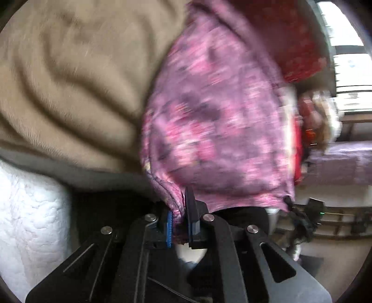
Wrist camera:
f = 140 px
> Along the viewing direction, how far away is the spot at x=163, y=64 in inches?
5
> What's the distance from my viewpoint to the spot at x=104, y=240 in inches?
2
> If I drew a straight line from the spot at x=104, y=240 to the spot at x=232, y=251, how long would it be in inches?
2
> Find the depth of the spot at x=232, y=251. Report lengths in inches.
2
